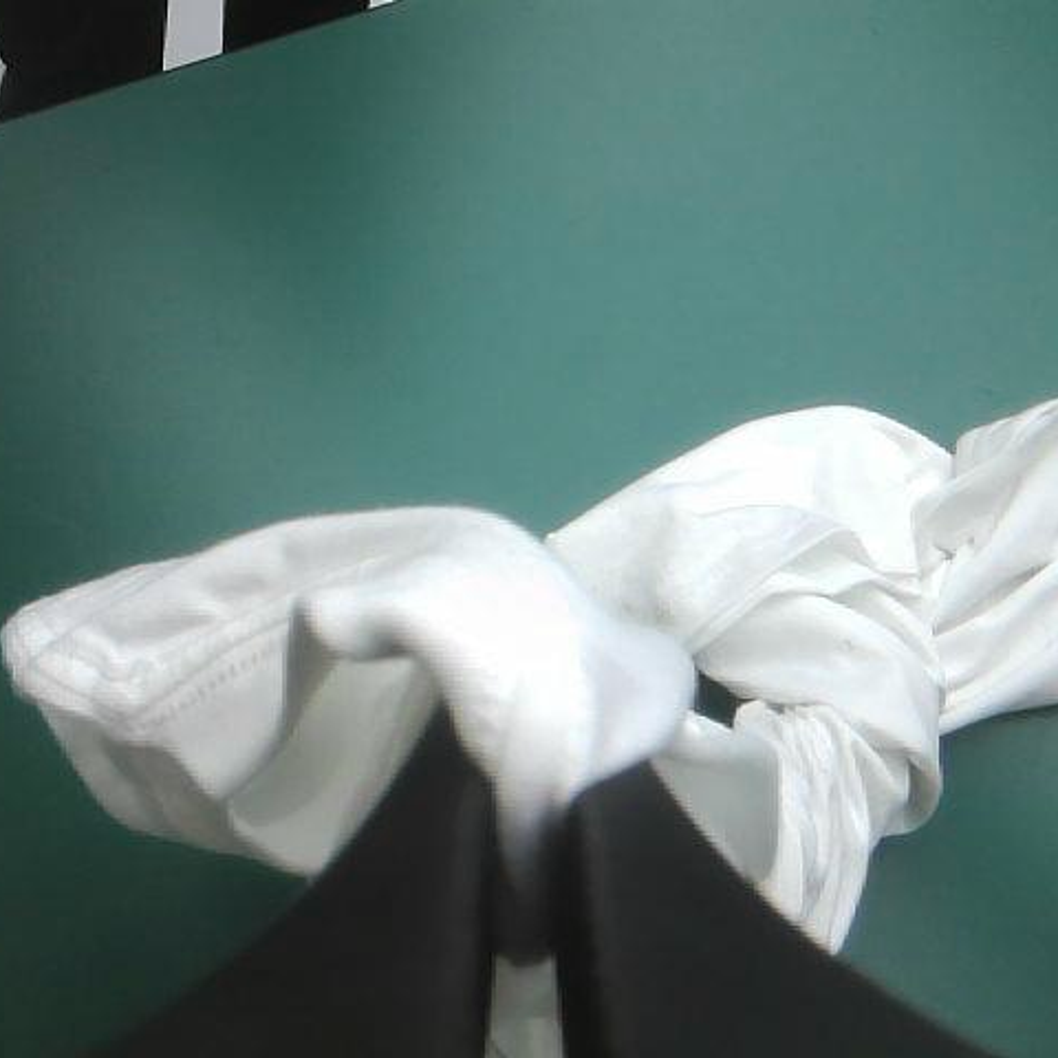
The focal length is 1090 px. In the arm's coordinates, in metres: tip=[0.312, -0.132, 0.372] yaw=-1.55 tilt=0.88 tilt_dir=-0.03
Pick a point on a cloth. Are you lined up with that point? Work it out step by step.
Cloth: at (882, 589)
Spot straight below the gripper: (493, 988)
Offset right in the image ≈ 0.150 m
Offset up in the image ≈ 0.132 m
Image right, in the arm's axes = (cos(yaw), sin(yaw)) = (cos(-1.55), sin(-1.55)) = (0.021, -1.000)
Image up, in the arm's axes = (-sin(yaw), cos(yaw)) = (1.000, 0.021)
Move = offset right × image right + offset up × image up = 0.150 × (0.021, -1.000) + 0.132 × (1.000, 0.021) = (0.135, -0.147) m
Target = tip + move = (0.312, -0.132) + (0.135, -0.147) = (0.447, -0.279) m
Distance to move = √(0.135² + (-0.147)²) = 0.200 m
Lined up (within 0.02 m)? 0.200 ≥ 0.02, so no
